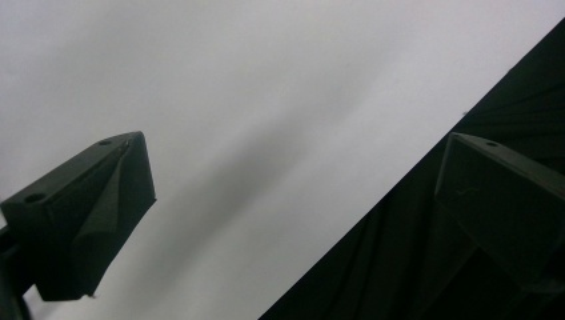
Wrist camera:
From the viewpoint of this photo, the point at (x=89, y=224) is 6.2 cm away.
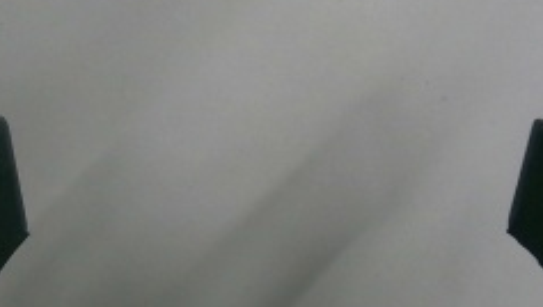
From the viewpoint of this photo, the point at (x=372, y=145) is 13.4 cm away.
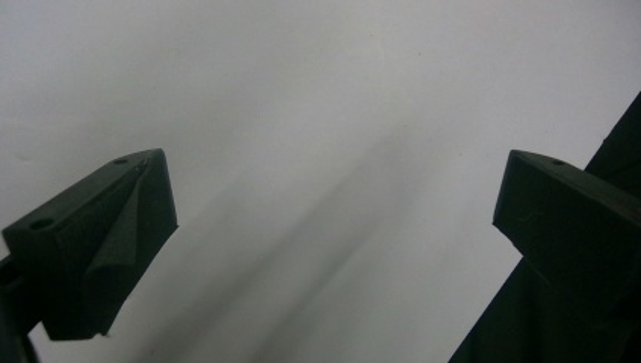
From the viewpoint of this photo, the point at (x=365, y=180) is 13.7 cm away.
